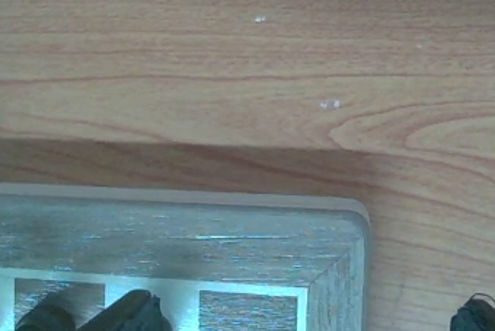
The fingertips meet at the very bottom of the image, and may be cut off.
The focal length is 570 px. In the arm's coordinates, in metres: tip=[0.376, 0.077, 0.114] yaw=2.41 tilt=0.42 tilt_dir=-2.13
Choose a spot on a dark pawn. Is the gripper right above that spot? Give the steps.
Dark pawn: pixel (47, 324)
Where the gripper would land: (332, 229)
Error right in the picture ≈ -0.087 m
Error up in the picture ≈ -0.031 m
Picture right, in the arm's axes = (cos(yaw), sin(yaw)) = (cos(2.41), sin(2.41)) = (-0.744, 0.668)
Picture up, in the arm's axes = (-sin(yaw), cos(yaw)) = (-0.668, -0.744)
Move = error right * picture right + error up * picture up = -0.087 * (-0.744, 0.668) + (-0.031) * (-0.668, -0.744) = (0.085, -0.035) m
Goal = tip + move = (0.376, 0.077) + (0.085, -0.035) = (0.461, 0.042) m
Distance to move = sqrt(0.085^2 + (-0.035)^2) = 0.092 m
Lined up (within 0.02 m)? 0.092 >= 0.02, so no
